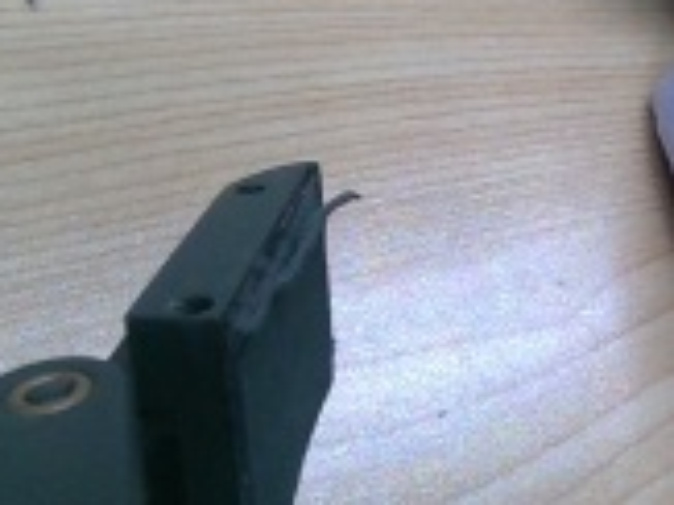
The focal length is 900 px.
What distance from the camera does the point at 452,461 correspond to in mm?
149

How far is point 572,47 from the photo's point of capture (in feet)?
0.685

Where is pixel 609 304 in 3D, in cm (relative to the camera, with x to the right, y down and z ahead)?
(5.5, 1.0, 17.4)

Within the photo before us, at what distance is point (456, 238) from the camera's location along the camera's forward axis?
0.172 m

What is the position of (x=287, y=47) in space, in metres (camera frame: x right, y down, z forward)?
(-0.009, -0.041, 0.184)

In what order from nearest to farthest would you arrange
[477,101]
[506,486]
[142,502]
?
[142,502], [506,486], [477,101]

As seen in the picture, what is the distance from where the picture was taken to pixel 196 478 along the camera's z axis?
82 mm

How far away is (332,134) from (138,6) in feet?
0.143

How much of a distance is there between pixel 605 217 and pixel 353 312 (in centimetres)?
6.3

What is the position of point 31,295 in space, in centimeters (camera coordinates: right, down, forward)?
(-4.5, 0.7, 14.6)

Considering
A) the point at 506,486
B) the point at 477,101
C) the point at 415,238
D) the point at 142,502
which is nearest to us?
the point at 142,502

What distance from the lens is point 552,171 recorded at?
18.7cm

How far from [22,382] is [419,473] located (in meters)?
0.081

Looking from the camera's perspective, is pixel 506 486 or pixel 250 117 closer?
pixel 506 486

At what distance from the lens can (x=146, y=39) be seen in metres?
0.175

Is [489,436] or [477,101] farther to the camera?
[477,101]

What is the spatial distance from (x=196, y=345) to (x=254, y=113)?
0.332 ft

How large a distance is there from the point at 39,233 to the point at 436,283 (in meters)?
0.067

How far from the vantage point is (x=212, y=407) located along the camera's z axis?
0.261 feet

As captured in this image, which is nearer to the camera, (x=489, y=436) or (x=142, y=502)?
(x=142, y=502)

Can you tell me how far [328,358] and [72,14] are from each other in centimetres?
9.7

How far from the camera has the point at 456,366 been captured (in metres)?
0.158

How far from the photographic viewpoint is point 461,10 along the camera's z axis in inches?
8.02
